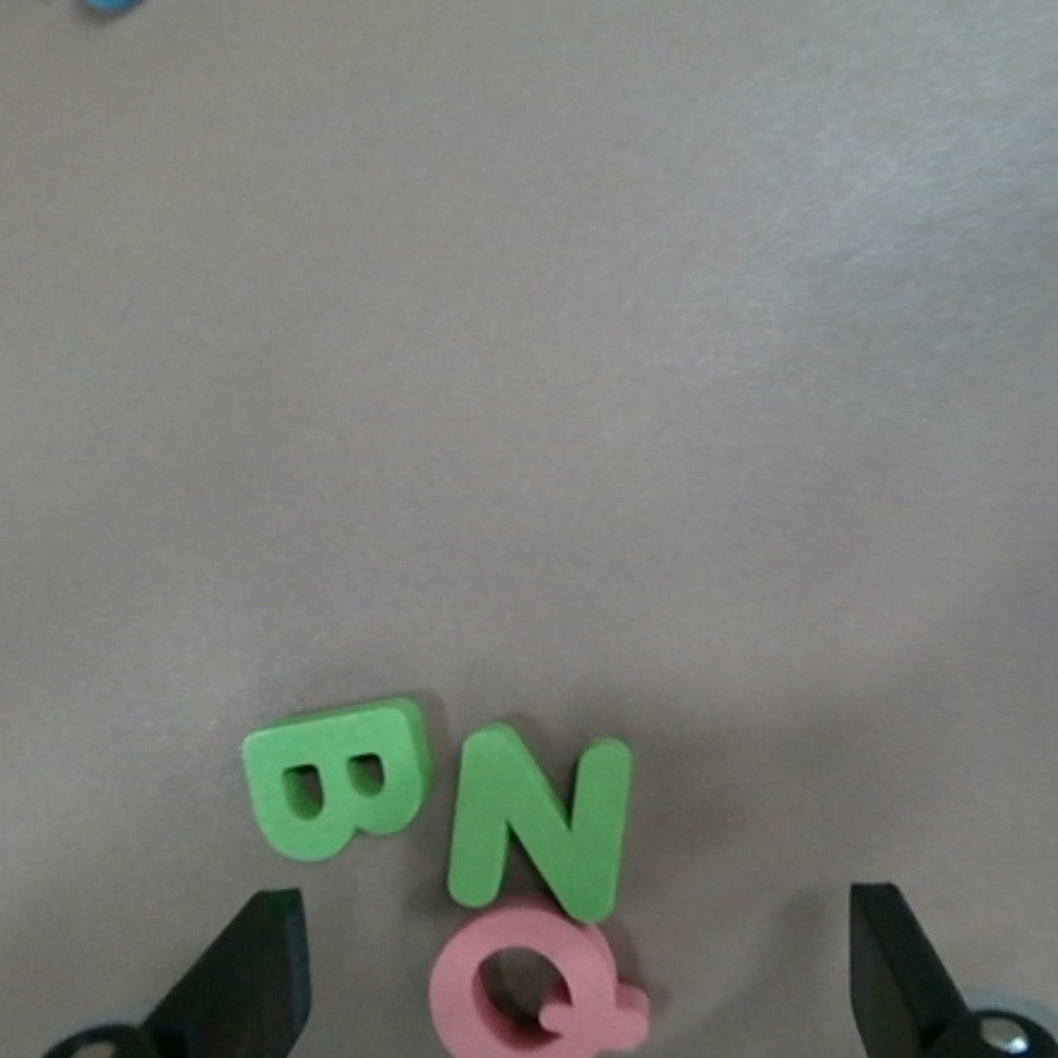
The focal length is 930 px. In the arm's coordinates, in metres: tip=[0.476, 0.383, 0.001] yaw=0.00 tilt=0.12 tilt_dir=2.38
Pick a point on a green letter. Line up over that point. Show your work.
Green letter: at (508, 801)
Going straight down, the gripper lands at: (578, 905)
Error right in the image ≈ -0.012 m
Error up in the image ≈ 0.019 m
Image right, in the arm's axes = (cos(yaw), sin(yaw)) = (cos(0.00), sin(0.00)) = (1.000, 0.000)
Image up, in the arm's axes = (-sin(yaw), cos(yaw)) = (0.000, 1.000)
Move = error right × image right + error up × image up = -0.012 × (1.000, 0.000) + 0.019 × (0.000, 1.000) = (-0.012, 0.019) m
New position = tip + move = (0.476, 0.383) + (-0.012, 0.019) = (0.464, 0.402) m
Length of the move = √((-0.012)² + 0.019²) = 0.022 m
Lined up before the move (within 0.02 m)? 0.022 ≥ 0.02, so no
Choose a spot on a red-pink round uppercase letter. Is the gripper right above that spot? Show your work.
Red-pink round uppercase letter: at (595, 1013)
Going straight down, the gripper lands at: (578, 905)
Error right in the image ≈ 0.003 m
Error up in the image ≈ -0.019 m
Image right, in the arm's axes = (cos(yaw), sin(yaw)) = (cos(0.00), sin(0.00)) = (1.000, 0.000)
Image up, in the arm's axes = (-sin(yaw), cos(yaw)) = (0.000, 1.000)
Move = error right × image right + error up × image up = 0.003 × (1.000, 0.000) + (-0.019) × (0.000, 1.000) = (0.003, -0.019) m
New position = tip + move = (0.476, 0.383) + (0.003, -0.019) = (0.479, 0.364) m
Length of the move = √(0.003² + (-0.019)²) = 0.019 m
Lined up (within 0.02 m)? 0.019 < 0.02, so yes
